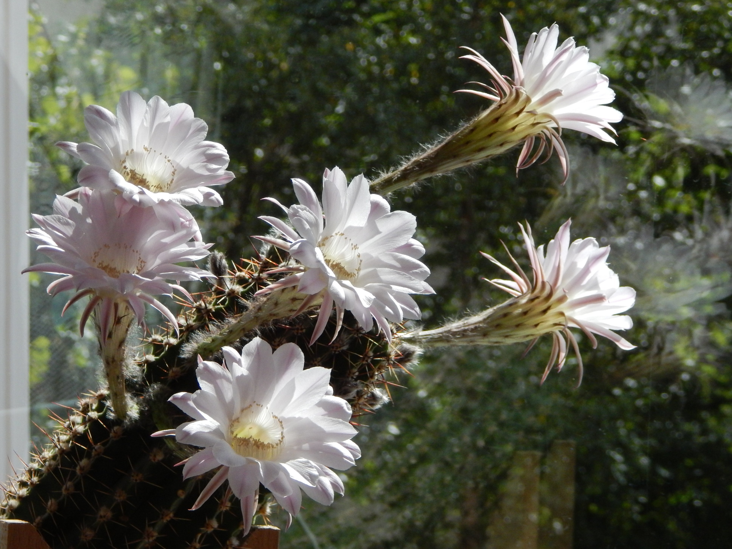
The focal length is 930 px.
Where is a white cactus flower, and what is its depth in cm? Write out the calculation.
Position in the image: (266, 428)
Edges: (178, 393), (348, 468)
Size in pixels = √((348 − 178)² + (468 − 393)²) = 186 px
True size ≈ 9.0 cm
Depth = focal length × true size / size in pixels = 930 × 9.0 / 186 = 45.0 cm
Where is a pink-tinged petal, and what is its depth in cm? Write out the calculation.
Position in the image: (305, 391)
Edges: (282, 416), (327, 368)
Size in pixels = √((327 − 282)² + (416 − 368)²) = 66 px
True size ≈ 3.2 cm
Depth = focal length × true size / size in pixels = 930 × 3.2 / 66 = 45.1 cm
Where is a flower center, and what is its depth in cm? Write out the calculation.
Position in the image: (257, 433)
Edges: (239, 414), (277, 455)
Size in pixels = √((277 − 239)² + (455 − 414)²) = 56 px
True size ≈ 2.8 cm
Depth = focal length × true size / size in pixels = 930 × 2.8 / 56 = 46.5 cm
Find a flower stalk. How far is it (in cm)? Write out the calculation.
Position in the image: (472, 142)
Edges: (372, 192), (542, 113)
Size in pixels = √((542 − 372)² + (192 − 113)²) = 187 px
True size ≈ 10.4 cm
Depth = focal length × true size / size in pixels = 930 × 10.4 / 187 = 51.7 cm
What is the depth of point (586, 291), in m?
0.516
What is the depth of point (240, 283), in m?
0.553
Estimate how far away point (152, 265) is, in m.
0.461
